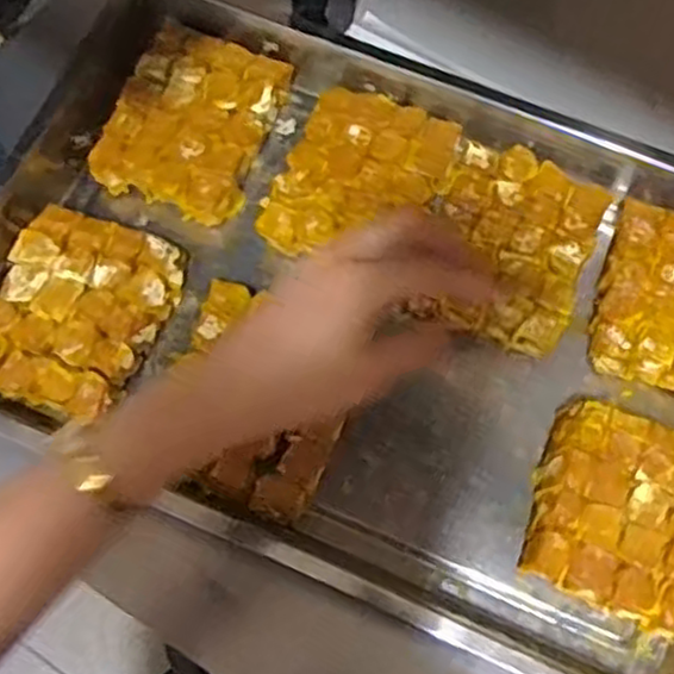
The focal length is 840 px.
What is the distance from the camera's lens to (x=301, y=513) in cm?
55.8

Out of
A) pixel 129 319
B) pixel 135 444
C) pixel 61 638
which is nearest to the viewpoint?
pixel 135 444

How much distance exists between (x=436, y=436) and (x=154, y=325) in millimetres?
216

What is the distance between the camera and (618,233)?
0.628 m

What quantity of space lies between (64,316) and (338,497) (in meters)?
0.227

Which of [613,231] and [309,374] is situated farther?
[613,231]

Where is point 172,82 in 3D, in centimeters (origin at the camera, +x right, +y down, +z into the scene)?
(-12.5, -19.3, 64.5)

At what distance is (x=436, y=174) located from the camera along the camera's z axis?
63.1 centimetres

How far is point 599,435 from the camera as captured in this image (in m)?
0.548

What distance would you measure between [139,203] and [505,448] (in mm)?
343

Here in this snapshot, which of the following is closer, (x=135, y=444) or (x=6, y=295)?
(x=135, y=444)

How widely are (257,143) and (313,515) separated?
0.289m

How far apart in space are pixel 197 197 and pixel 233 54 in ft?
0.408

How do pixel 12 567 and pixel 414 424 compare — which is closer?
pixel 12 567

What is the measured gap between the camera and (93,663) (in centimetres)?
119.5

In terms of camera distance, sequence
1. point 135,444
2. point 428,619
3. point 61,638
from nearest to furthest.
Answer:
point 135,444
point 428,619
point 61,638

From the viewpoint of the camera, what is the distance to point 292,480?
549 millimetres

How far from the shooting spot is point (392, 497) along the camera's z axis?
1.891ft

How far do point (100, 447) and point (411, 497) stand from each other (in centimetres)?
28.7

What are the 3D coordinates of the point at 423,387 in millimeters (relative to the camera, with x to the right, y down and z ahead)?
(62, 36, 597)

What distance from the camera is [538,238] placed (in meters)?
0.608

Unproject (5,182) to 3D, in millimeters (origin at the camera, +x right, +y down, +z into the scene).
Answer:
(-247, -115, 631)

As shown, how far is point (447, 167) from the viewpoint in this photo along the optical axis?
63.3cm
